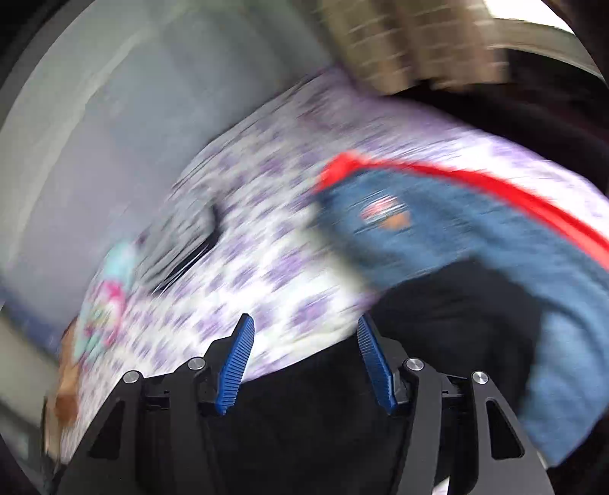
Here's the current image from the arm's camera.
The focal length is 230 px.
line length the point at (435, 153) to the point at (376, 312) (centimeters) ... 31.9
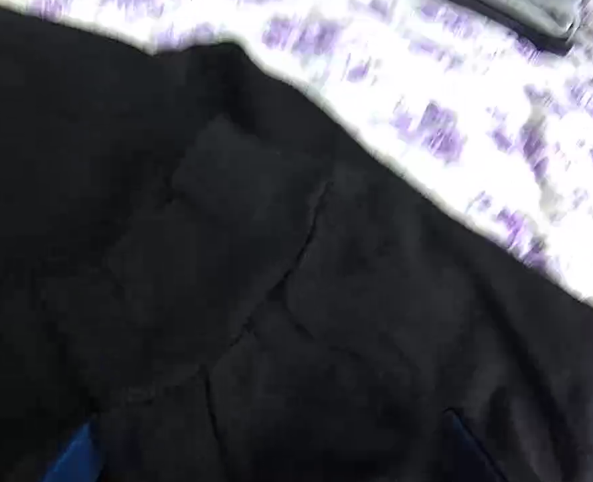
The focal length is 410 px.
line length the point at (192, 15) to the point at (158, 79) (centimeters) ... 11.6
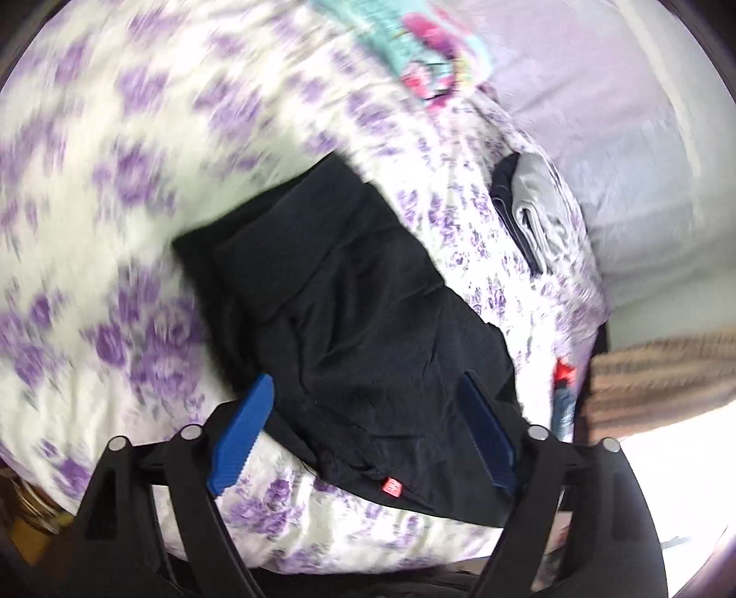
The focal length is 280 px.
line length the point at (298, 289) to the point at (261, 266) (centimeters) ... 2.2
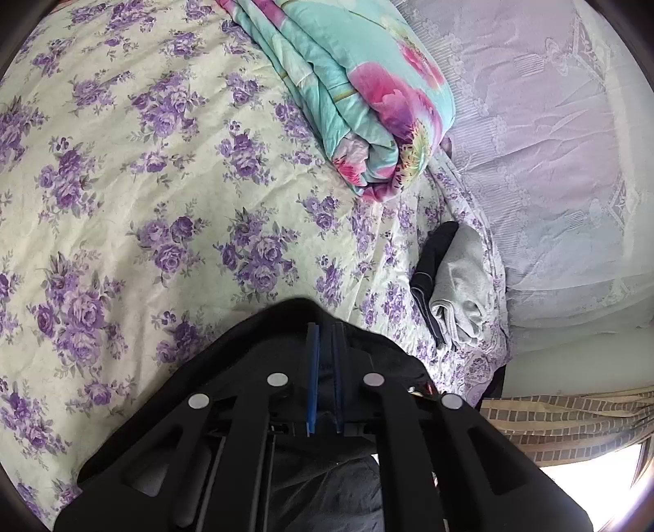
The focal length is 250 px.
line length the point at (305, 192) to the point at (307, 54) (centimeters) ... 16.8
